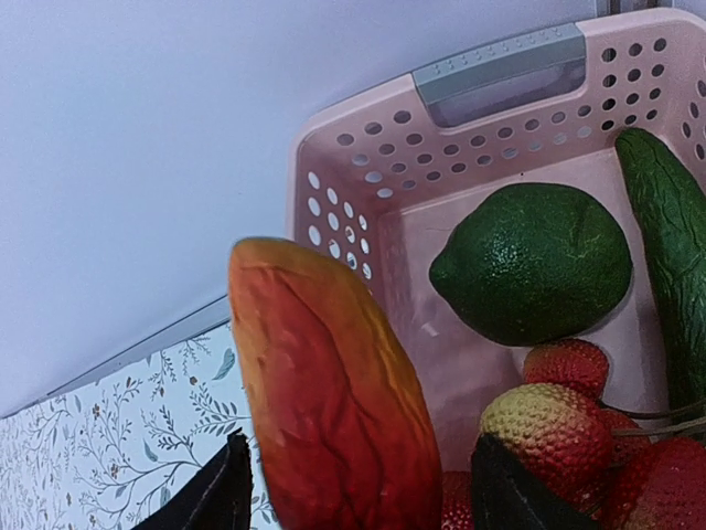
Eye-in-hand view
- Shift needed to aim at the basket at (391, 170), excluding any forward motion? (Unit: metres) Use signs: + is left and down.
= -0.018, -0.049
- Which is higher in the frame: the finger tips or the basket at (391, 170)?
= the basket at (391, 170)
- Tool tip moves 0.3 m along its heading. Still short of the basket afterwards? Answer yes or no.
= no
